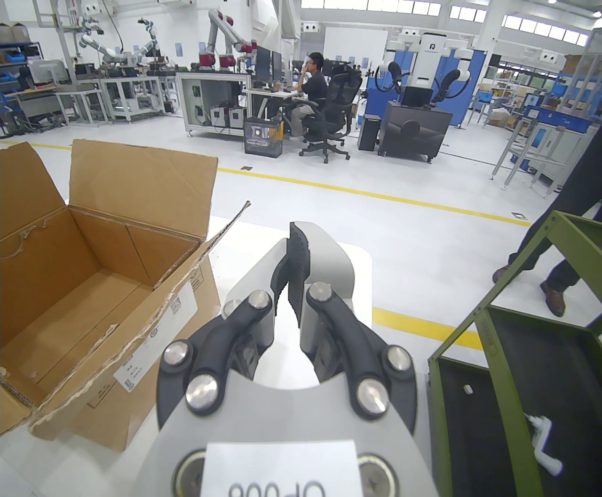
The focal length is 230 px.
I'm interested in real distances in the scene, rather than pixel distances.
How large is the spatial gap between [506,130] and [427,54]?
468.2cm

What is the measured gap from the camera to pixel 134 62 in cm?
394.8

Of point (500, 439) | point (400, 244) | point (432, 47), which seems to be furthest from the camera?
point (432, 47)

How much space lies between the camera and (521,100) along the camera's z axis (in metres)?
4.91

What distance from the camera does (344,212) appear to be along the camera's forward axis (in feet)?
6.21

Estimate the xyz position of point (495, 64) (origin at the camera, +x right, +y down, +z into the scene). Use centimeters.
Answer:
(500.4, -431.4, 492.0)

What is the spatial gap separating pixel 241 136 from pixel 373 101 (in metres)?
2.06

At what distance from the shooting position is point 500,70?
4980 millimetres

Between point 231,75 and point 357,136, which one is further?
point 357,136

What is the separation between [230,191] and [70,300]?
1.75m

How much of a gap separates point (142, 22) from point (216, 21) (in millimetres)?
2555

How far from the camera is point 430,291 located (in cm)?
126.3

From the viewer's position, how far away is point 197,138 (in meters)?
3.28

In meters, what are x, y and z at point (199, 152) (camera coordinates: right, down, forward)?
(-1.169, -1.102, 2.826)

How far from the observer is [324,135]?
2662 mm

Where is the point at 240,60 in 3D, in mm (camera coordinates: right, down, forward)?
(-712, -2482, 3021)

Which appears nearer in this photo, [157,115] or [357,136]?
[357,136]

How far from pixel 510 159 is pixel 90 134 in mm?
6627

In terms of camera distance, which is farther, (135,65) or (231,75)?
(135,65)

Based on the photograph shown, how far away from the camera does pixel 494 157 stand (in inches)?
137.50

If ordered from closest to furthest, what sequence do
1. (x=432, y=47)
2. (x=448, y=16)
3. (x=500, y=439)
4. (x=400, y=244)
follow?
1. (x=500, y=439)
2. (x=400, y=244)
3. (x=432, y=47)
4. (x=448, y=16)

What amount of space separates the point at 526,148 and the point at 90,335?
3527 mm

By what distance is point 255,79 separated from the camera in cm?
268.4
